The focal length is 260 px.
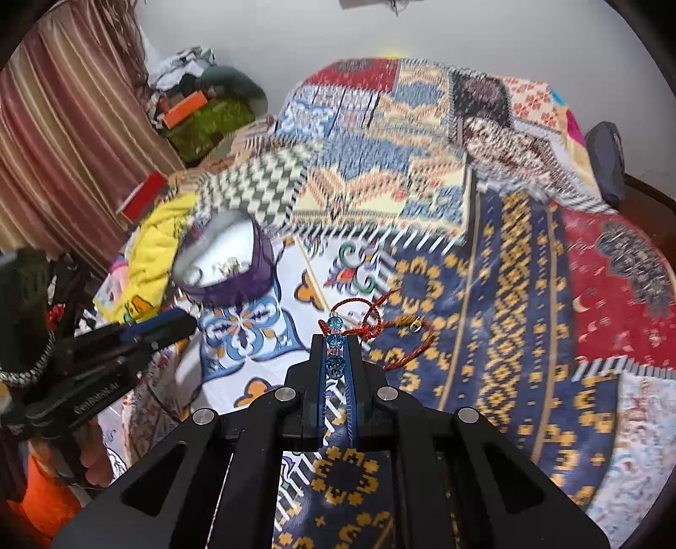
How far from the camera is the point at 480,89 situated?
404 mm

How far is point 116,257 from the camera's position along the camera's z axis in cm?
131.3

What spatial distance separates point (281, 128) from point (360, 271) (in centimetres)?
46.0

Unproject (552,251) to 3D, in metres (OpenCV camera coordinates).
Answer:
(0.174, -0.021, 0.148)

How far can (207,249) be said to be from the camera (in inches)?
9.85

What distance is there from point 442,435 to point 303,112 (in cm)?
61.9

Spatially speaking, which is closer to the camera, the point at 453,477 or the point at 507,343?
the point at 453,477

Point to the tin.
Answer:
[230,270]

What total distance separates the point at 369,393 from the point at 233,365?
14.2 cm

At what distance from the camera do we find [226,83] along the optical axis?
1.167 m

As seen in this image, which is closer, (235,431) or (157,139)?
(235,431)

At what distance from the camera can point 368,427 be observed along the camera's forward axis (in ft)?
0.221

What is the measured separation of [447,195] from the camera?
0.647 ft

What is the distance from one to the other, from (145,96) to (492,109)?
7.268 ft

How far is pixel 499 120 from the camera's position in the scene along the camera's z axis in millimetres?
380

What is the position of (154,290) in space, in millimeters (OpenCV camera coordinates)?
(-337, 22, 420)

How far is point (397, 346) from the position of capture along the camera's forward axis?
6.70 inches

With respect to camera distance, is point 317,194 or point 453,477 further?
point 317,194
